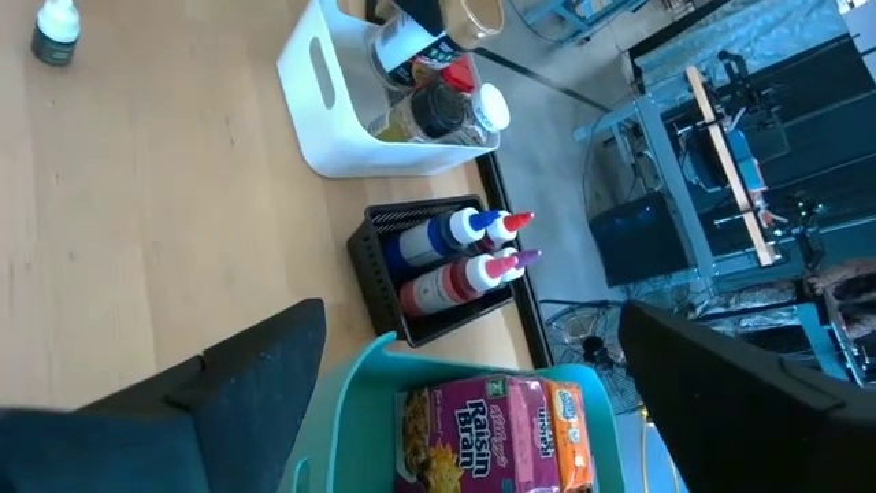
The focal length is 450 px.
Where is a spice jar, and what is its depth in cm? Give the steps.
Location: (427, 115)
Edge pixels: (406, 97), (429, 142)
Size in the image = sqrt((429 - 406)^2 + (142 - 97)^2) = 51 px
Actual size ≈ 4.1 cm
Distance = focal length * actual size / size in the image = 450 * 4.1 / 51 = 36.2 cm
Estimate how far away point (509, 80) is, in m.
2.664
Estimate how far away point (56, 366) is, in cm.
22.6
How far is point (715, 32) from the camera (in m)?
4.149
